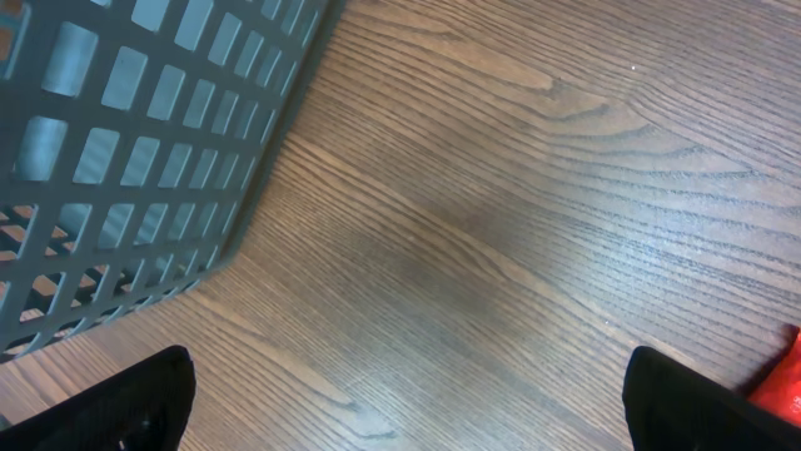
The side offset from the fingertips to the long package at 781,383 works out to 9 inches right.
Depth-wise, along the approach, the long package at 781,383 lies in front of the fingers by 4 inches.
The gripper's vertical error to the long package at 781,383, expressed in its own frame, is 5 inches down.
